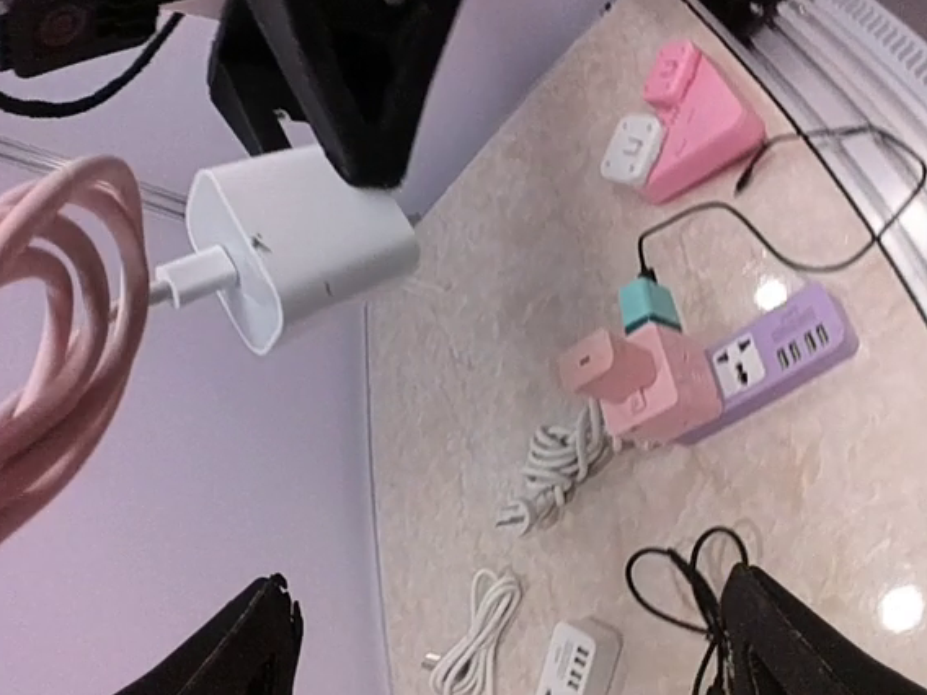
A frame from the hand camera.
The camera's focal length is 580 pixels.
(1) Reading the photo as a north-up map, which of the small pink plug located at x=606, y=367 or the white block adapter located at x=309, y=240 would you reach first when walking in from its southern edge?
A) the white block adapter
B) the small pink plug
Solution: B) the small pink plug
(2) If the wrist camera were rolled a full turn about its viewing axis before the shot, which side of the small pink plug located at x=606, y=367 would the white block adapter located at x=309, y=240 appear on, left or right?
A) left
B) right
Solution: A) left
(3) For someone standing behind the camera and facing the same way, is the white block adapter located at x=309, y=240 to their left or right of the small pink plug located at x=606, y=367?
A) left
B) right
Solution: A) left
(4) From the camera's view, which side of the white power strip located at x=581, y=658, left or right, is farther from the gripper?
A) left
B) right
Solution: B) right
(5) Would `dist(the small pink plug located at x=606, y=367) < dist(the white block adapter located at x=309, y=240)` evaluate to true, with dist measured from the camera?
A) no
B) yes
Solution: A) no
